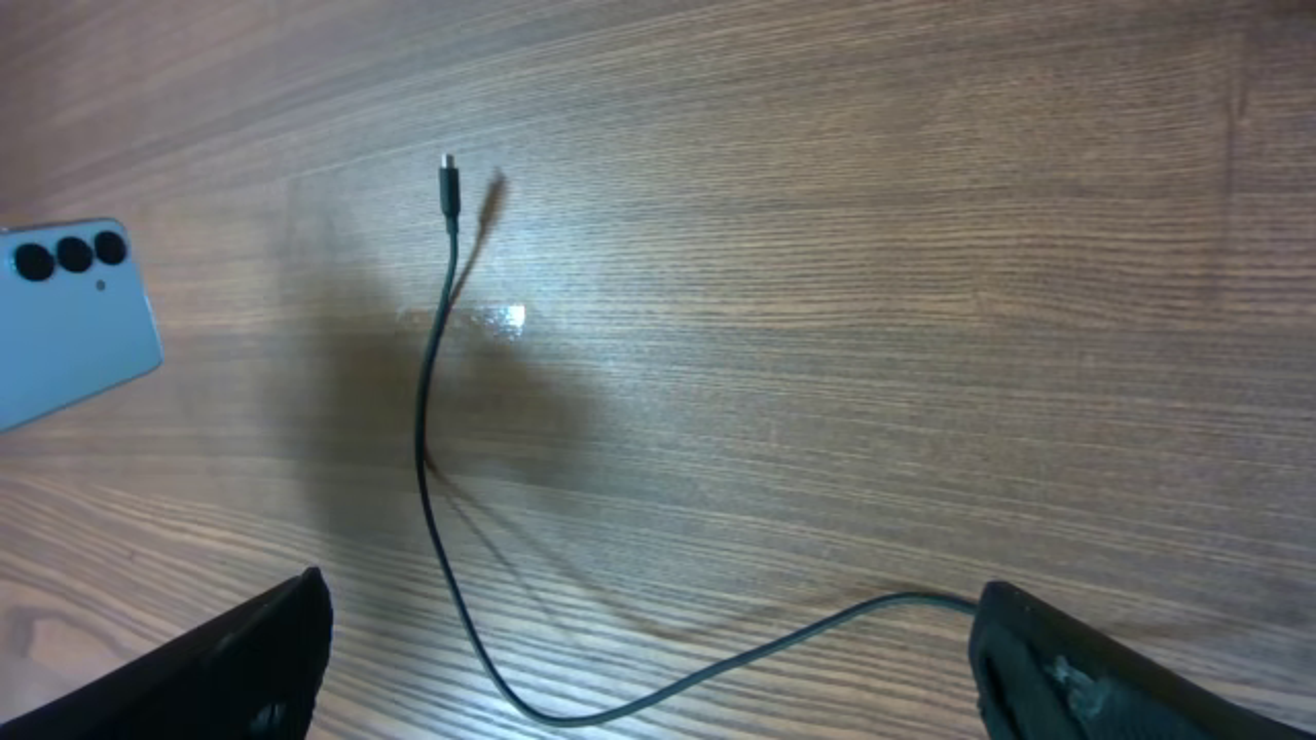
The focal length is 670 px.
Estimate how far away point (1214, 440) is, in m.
0.225
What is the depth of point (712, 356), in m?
0.302
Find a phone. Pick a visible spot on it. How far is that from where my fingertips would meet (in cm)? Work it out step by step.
Where the fingertips would meet: at (650, 612), depth ≈ 9.5 cm
Phone: at (79, 340), depth ≈ 26.8 cm
Ahead = object depth − fingertip depth = 26.8 − 9.5 = 17.3 cm
Right of the fingertips ≈ -23.3 cm
Down from the fingertips ≈ -4.6 cm
Straight-line distance = √(ahead² + right² + down²) = √(17.3² + (-23.3)² + (-4.6)²) = 29.4 cm
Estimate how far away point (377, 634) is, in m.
0.379
